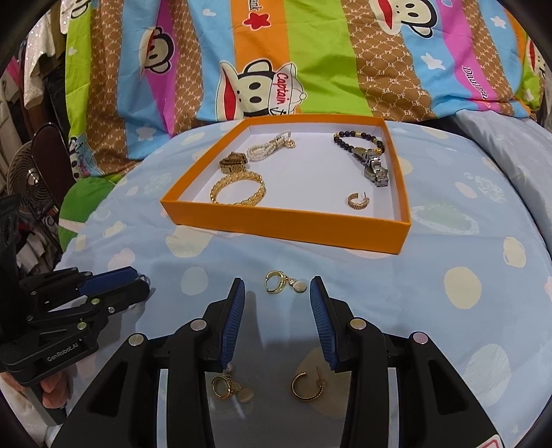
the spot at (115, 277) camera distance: 13.9 centimetres.
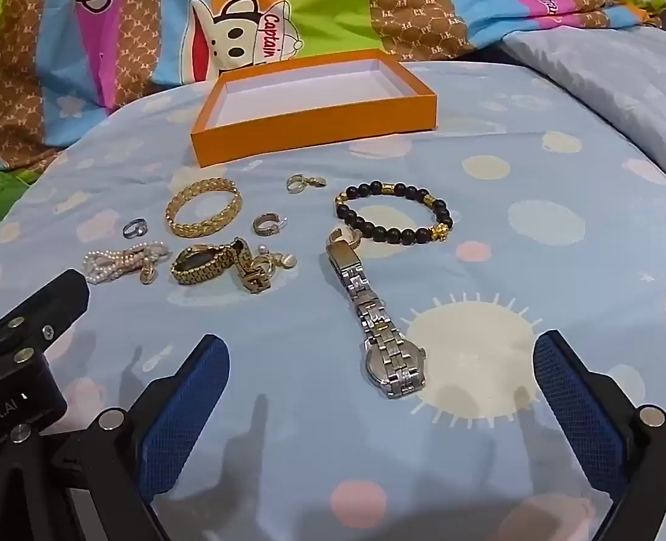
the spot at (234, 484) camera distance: 12.7 centimetres.
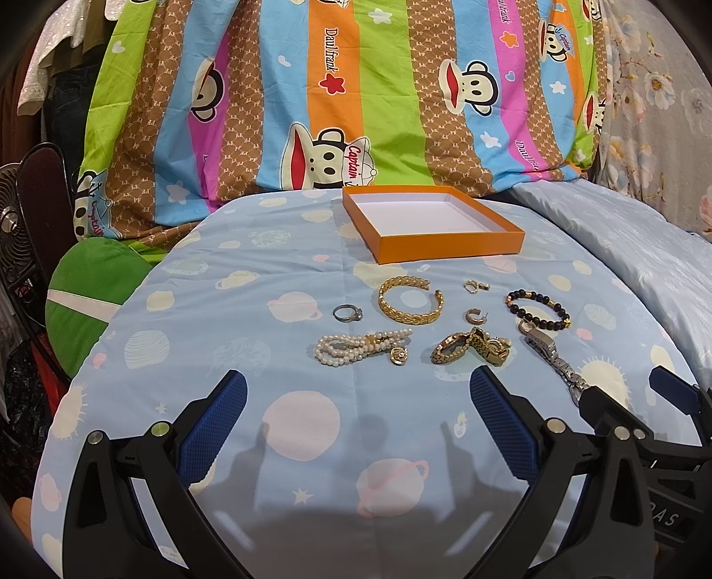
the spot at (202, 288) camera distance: 24.9 centimetres.
